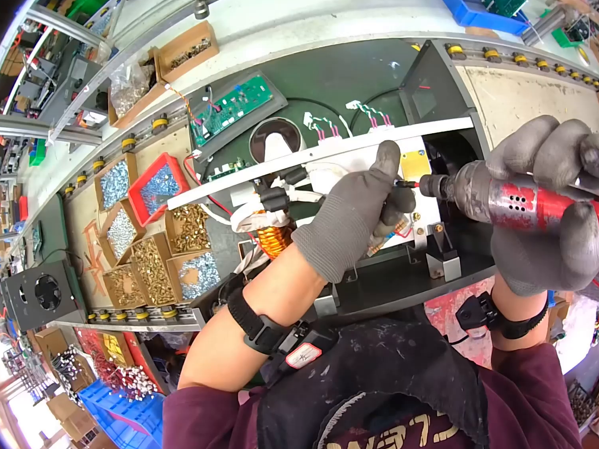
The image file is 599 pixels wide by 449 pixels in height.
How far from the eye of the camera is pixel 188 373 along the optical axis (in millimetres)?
207

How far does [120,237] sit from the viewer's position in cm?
70.5

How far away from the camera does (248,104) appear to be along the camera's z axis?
478 millimetres

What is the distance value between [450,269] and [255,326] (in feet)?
0.790

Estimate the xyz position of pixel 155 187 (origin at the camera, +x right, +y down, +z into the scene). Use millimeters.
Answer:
(-450, -116, 659)

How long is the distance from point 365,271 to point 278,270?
32.3cm

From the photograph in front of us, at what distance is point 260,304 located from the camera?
21.0cm

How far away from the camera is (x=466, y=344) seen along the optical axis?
507 mm

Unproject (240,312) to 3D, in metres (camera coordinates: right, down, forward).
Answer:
(-0.056, 0.081, 0.213)

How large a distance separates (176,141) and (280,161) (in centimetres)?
54.0

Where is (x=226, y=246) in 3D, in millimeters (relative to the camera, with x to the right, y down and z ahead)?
(-172, 52, 556)

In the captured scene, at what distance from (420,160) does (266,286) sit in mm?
243

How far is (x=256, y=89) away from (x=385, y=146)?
406mm

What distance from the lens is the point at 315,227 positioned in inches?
7.98

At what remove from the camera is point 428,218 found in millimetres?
296

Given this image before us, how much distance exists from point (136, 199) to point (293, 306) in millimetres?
691

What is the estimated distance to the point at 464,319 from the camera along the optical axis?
0.631 feet

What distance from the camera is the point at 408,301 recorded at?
26.6 centimetres
